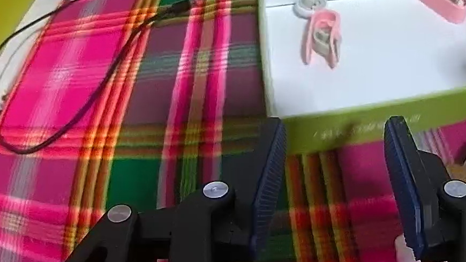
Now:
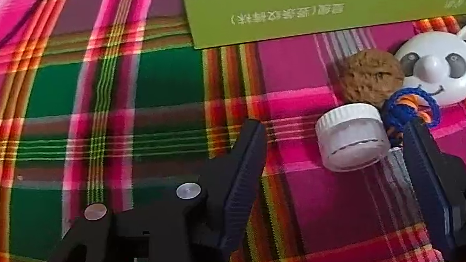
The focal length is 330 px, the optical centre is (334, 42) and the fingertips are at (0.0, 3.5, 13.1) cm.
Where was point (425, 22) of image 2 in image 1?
out of view
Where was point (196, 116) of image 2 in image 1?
[283, 223]
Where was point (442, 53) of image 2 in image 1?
out of view
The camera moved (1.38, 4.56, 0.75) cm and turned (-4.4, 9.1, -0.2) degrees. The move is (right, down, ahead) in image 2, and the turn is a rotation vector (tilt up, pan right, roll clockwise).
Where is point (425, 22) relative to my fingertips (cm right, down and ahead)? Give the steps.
Match in image 1: out of view, so can't triangulate
Depth ≈ 20.5 cm
Right of the camera ≈ 5.8 cm
Down from the camera ≈ -1.2 cm
From the fingertips = (right, down, depth) - fingertips = (5.8, -1.2, 20.5) - (0.0, 3.5, 13.1) = (5.8, -4.7, 7.4) cm
If I closed now, would that point be between the fingertips? no
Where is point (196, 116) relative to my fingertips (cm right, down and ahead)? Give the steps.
Match in image 1: (283, 223)
Lens distortion: too large to triangulate
Depth ≈ 14.0 cm
Right of the camera ≈ -6.3 cm
Down from the camera ≈ 3.4 cm
From the fingertips = (right, down, depth) - fingertips = (-6.3, 3.4, 14.0) - (0.0, 3.5, 13.1) = (-6.3, -0.1, 0.9) cm
If I closed now, would that point be between the fingertips? no
